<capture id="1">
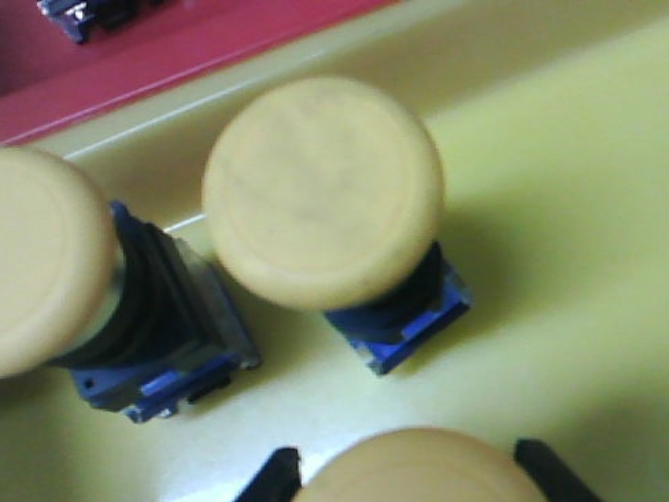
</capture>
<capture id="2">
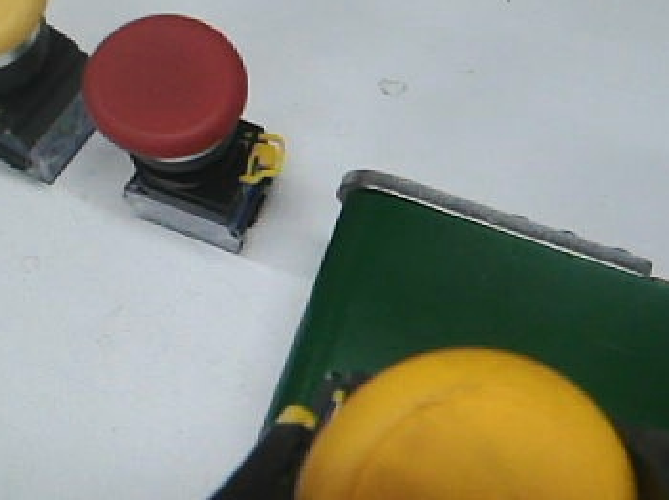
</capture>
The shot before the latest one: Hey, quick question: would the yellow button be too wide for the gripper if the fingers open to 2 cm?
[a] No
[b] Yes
[b]
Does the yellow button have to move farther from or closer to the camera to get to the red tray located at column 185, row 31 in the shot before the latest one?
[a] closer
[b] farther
[b]
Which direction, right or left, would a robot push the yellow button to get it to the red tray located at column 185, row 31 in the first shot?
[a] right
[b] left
[b]
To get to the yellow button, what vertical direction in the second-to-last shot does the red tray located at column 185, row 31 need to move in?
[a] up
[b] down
[b]
